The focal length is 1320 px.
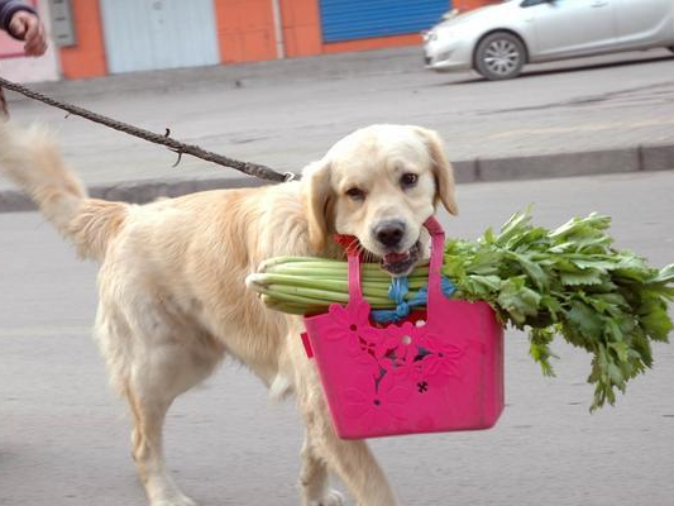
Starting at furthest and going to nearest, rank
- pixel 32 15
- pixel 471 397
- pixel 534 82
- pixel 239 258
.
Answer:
1. pixel 534 82
2. pixel 32 15
3. pixel 239 258
4. pixel 471 397

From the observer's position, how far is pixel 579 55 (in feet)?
59.8

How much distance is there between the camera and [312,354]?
11.0ft

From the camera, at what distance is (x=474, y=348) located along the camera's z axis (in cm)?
315

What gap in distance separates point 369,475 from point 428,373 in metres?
0.42

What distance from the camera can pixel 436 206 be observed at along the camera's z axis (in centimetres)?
352

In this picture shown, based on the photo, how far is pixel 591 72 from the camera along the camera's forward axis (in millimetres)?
18068

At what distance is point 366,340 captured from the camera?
10.4ft

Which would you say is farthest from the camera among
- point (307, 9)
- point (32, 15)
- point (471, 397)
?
point (307, 9)

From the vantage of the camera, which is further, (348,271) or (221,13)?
(221,13)

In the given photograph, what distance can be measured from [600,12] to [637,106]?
215 inches

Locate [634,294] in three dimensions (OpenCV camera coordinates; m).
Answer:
(0.76, 0.10, 3.36)

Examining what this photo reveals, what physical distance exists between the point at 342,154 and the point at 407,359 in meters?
0.56

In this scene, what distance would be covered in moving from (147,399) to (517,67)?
14888mm

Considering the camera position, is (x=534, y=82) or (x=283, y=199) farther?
(x=534, y=82)

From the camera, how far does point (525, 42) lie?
60.1ft

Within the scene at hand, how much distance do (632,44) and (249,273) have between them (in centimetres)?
1525

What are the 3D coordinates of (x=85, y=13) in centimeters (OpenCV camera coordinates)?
(-532, -506, 2783)

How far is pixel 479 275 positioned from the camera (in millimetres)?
3216

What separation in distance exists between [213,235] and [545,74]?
50.6 feet

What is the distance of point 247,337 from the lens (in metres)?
3.86

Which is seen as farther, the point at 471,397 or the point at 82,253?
the point at 82,253

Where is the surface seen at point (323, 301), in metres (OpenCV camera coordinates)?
(-0.03, 0.12, 3.25)
